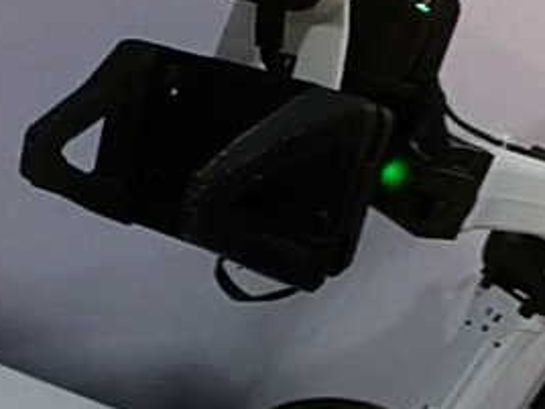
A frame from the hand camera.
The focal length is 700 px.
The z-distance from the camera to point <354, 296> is 81.0 centimetres.
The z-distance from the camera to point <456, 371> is 58.1 centimetres.
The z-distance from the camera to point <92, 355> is 81.0 centimetres.
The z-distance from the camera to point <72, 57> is 71.4 centimetres.
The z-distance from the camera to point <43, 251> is 77.1 centimetres.
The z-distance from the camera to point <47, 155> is 20.9 centimetres.
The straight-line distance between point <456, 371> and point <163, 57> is 43.4 centimetres.
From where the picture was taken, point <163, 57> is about 24.9 centimetres away.
